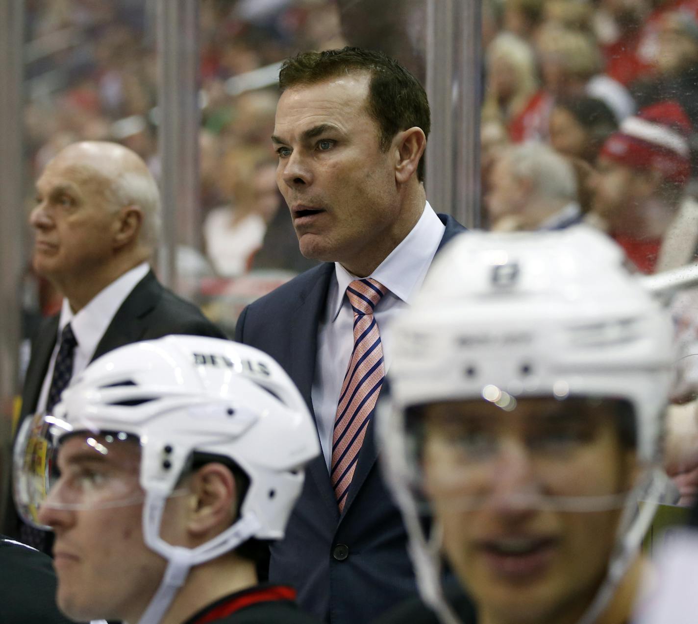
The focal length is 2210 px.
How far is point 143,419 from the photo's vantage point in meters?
3.05

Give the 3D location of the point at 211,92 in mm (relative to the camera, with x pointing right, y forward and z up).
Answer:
(-577, 9297, 926)

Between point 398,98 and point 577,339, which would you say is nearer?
point 577,339

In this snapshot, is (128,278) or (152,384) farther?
(128,278)

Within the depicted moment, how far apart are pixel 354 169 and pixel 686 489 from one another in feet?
3.36

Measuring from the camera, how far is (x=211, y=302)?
9250 millimetres

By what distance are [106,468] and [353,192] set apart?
1.90 metres

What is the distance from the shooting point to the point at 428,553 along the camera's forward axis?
237 centimetres

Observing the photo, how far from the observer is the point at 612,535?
7.35ft

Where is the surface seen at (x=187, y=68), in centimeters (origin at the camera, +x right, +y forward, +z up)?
(-68, 927, 102)

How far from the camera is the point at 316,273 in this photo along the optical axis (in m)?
5.21

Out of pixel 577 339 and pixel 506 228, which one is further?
pixel 506 228

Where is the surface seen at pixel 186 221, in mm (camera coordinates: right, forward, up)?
(-691, 9359, 386)

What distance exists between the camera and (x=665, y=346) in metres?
2.29

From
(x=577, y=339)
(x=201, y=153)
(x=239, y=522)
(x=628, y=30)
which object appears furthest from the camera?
(x=201, y=153)

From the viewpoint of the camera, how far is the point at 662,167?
6.16 m

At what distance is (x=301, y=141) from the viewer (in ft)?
16.3

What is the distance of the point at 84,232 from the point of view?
21.4 feet

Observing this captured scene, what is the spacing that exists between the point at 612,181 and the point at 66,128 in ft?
16.7

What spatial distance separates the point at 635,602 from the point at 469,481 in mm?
216

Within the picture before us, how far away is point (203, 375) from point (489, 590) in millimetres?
1023

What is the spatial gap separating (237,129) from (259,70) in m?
0.29

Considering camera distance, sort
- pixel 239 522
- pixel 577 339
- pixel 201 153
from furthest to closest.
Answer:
pixel 201 153 > pixel 239 522 > pixel 577 339
